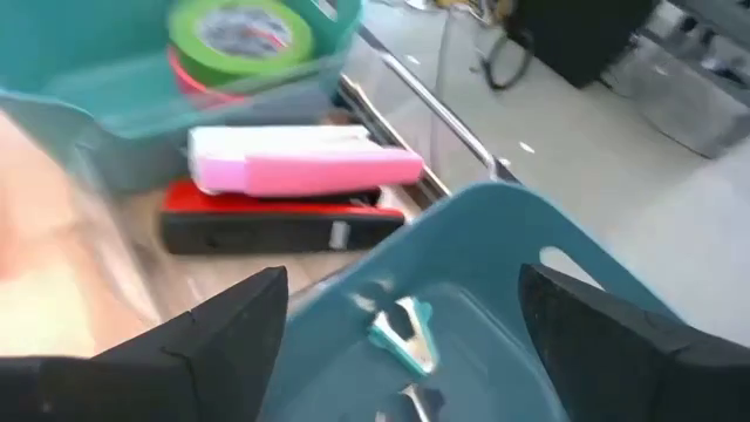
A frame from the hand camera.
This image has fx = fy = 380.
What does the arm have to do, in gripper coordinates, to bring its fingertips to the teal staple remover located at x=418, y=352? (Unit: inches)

right 1.0 inches, then down 5.5 inches, then forward 5.2 inches

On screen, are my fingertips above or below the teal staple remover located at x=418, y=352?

above

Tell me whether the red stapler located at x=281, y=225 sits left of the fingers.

yes

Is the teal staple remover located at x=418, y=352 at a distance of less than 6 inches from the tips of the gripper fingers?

no

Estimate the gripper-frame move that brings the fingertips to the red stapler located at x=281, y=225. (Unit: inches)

left 3.1 inches, then down 2.0 inches, then forward 6.6 inches

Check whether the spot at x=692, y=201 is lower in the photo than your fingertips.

no

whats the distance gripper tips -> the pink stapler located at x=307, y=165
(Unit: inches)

7.1 inches

